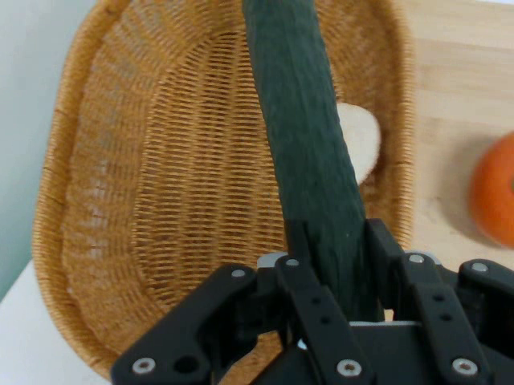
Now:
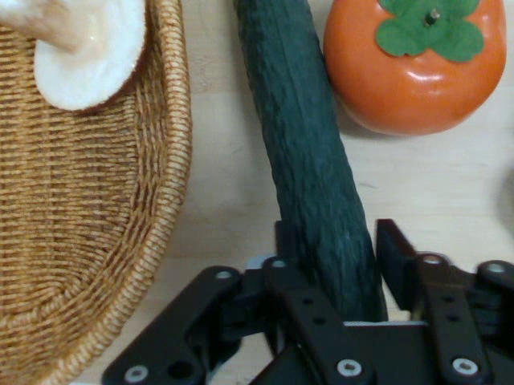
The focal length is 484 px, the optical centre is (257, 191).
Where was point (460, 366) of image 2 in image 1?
on the gripper
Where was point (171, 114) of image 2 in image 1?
[402, 222]
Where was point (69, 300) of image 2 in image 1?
hidden
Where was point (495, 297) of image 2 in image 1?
moved
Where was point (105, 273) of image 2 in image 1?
hidden
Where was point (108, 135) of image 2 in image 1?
hidden
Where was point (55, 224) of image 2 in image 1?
hidden
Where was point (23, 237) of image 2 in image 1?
hidden
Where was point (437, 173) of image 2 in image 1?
out of view
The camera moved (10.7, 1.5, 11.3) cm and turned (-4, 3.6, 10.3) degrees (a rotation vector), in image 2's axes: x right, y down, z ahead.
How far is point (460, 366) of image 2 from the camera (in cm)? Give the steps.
Match in image 1: it moves with the camera, so can't triangulate
Depth by eye ≈ 9.4 cm
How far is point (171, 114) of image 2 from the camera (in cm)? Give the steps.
Match in image 1: (402, 222)
Lens distortion: small
With the camera's turn undone = (402, 222) rotated by (4, -3.6, -10.3) degrees = (370, 165)
Parallax in x = 370 - 171 = 199 px
Pixels from centre = 370 - 257 = 113 px
Depth = (focal length * move right - pixels from centre * move ahead) / parallax = (484 * 10.7 - 113 * 11.3) / 199 = (5178.8 - 1276.9) / 199 = 3901.9 / 199 = 19.6 cm
